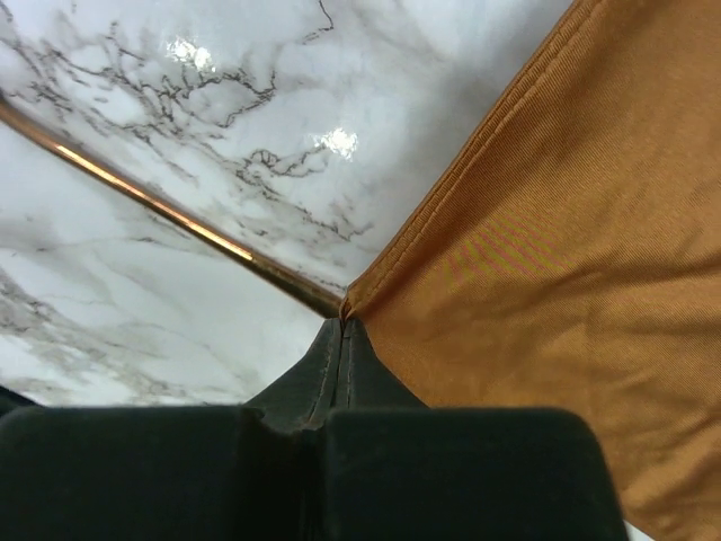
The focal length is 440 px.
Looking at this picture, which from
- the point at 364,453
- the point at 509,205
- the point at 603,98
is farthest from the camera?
the point at 509,205

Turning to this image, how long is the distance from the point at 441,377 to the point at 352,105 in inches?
4.54

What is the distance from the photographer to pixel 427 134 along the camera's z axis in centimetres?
14.1

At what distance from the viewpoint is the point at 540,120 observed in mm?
130

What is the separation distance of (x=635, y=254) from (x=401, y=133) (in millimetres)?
89

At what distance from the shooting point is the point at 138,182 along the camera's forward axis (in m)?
0.167

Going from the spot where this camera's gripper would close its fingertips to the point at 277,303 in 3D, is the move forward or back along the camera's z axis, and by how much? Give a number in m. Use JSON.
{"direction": "forward", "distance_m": 0.037}

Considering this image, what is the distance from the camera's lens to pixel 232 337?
19.9 cm

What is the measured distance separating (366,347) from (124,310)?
13.9 cm

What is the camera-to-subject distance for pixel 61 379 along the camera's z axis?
0.234 m

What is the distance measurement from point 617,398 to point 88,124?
23.4 cm

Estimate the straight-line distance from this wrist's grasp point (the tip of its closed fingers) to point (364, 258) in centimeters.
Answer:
3.2

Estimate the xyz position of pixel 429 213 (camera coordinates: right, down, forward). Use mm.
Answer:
(22, -20, 148)

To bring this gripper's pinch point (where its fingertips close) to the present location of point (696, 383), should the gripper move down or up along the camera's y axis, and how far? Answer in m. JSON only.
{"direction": "down", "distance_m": 0.024}

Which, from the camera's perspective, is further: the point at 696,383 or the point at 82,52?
the point at 696,383

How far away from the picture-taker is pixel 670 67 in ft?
0.393

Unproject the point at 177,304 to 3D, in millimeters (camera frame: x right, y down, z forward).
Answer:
(-82, 14, 195)

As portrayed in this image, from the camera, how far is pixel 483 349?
0.589 ft

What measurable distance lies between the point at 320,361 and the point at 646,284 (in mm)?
123

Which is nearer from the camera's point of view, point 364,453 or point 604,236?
point 364,453

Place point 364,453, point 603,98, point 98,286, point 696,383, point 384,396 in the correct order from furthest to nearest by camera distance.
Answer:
1. point 98,286
2. point 696,383
3. point 603,98
4. point 384,396
5. point 364,453

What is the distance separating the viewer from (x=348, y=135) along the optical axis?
14.6cm

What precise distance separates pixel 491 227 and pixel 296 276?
7.7 cm

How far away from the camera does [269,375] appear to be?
0.208 metres

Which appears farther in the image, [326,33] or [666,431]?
[666,431]

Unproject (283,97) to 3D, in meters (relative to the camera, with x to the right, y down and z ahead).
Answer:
(-0.026, -0.057, 0.143)

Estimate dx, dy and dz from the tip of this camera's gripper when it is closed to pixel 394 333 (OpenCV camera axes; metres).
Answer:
(0.019, 0.004, 0.028)
